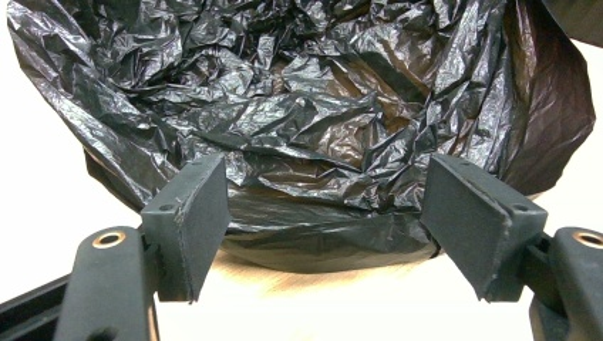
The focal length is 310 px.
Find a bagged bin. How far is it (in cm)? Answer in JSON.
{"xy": [424, 78], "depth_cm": 15.4}
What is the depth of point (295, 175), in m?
0.123
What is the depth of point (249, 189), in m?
0.129
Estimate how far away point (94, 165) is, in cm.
11.9
